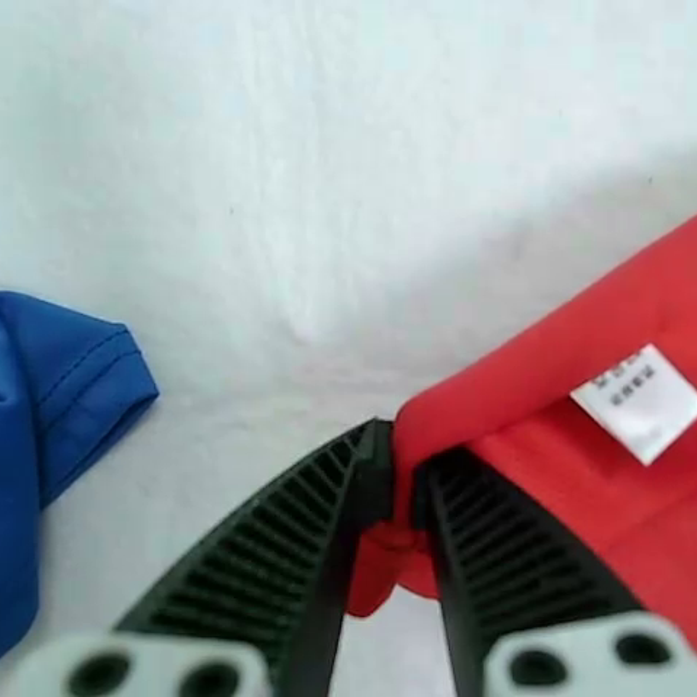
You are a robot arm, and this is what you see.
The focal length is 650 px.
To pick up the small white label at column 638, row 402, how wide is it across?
1.9 cm.

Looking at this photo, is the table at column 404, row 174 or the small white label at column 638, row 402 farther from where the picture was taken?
The table.

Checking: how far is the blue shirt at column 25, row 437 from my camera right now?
14.4 cm.

